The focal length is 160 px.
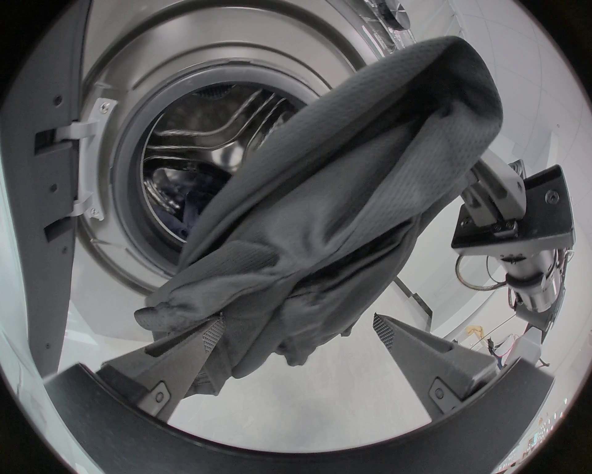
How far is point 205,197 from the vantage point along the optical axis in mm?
417

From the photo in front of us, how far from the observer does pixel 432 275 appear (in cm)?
172.7

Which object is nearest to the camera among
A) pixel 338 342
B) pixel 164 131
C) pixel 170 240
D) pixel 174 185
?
pixel 170 240

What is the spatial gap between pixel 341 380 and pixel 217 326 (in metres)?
0.722

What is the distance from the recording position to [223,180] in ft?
1.408

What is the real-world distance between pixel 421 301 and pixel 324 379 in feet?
7.273

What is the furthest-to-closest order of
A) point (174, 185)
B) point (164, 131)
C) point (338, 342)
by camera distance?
point (338, 342) → point (174, 185) → point (164, 131)

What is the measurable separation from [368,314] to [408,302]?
47.95 inches

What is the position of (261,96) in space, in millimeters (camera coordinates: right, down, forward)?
(-86, -362, 327)

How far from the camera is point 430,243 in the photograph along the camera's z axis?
1.743 meters

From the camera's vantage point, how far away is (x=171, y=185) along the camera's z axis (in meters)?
0.385

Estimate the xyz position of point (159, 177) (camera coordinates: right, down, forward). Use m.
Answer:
(-0.377, -0.164, 0.347)

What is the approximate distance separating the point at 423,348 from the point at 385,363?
104.3cm

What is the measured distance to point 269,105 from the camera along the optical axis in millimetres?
343

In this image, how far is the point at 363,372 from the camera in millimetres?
576

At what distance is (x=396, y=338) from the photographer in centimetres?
6.7

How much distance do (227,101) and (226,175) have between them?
0.197 metres

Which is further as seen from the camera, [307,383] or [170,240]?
[307,383]

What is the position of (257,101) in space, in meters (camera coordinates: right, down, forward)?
(-0.097, -0.348, 0.328)

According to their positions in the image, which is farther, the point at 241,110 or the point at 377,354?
the point at 377,354

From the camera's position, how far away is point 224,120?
0.320 m

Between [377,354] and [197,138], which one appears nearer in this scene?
[197,138]

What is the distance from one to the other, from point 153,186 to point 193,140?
7.10 inches
